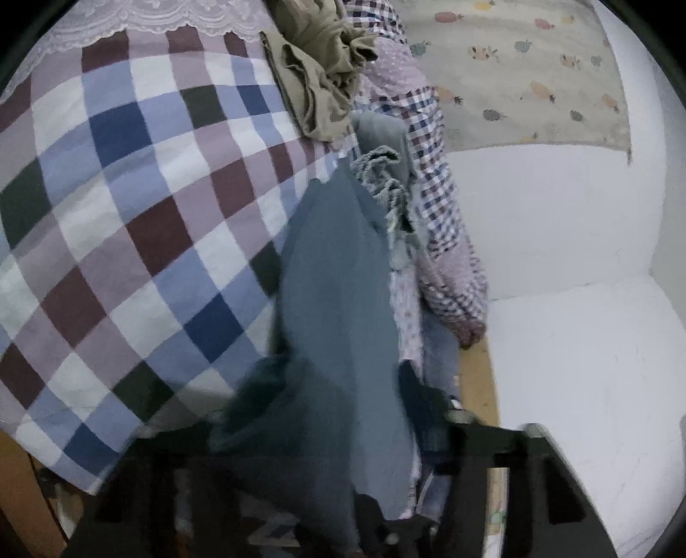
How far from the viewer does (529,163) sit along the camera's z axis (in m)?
1.02

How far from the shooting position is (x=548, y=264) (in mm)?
1371

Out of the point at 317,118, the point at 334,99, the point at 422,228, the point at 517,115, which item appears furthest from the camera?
the point at 517,115

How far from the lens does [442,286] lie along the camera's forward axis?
1107 millimetres

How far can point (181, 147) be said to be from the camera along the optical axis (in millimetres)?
87

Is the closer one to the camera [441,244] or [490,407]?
[441,244]

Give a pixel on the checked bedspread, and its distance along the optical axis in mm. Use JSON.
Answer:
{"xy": [128, 194], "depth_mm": 71}

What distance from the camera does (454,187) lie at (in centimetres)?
89.9

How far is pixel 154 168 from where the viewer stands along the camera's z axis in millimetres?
78

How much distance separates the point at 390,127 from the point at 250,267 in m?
0.45

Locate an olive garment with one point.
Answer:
[317,73]

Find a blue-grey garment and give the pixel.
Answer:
[338,278]

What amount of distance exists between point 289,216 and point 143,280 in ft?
0.34

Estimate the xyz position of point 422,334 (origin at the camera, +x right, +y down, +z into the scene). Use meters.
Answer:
(0.405, 0.175, 1.210)

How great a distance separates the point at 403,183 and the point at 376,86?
392 millimetres

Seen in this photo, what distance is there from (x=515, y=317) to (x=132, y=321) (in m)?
1.91

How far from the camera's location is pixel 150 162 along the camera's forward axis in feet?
0.25

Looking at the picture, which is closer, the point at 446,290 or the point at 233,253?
the point at 233,253

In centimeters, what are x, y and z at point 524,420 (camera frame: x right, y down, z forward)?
(95.0, 62.2, 98.5)

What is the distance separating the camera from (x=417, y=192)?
1.867 feet
